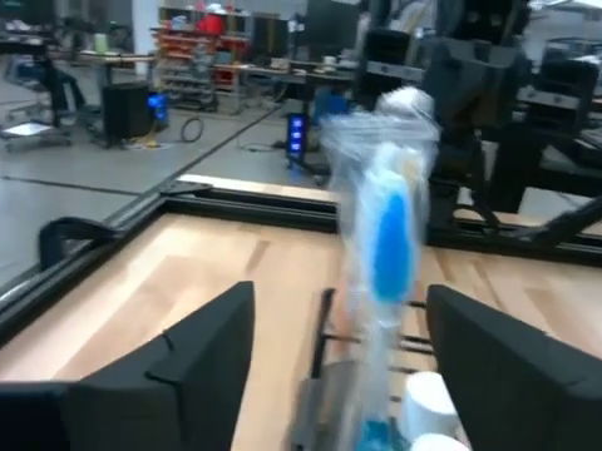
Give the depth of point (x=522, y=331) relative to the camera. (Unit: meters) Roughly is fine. 0.08 m.
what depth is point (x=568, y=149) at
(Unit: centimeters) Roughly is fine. 83 cm.
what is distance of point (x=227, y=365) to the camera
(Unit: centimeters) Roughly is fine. 8 cm.
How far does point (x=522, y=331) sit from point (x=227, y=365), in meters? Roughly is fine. 0.06 m.
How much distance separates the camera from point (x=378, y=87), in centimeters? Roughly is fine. 35 cm.
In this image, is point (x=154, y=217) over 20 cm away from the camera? Yes.
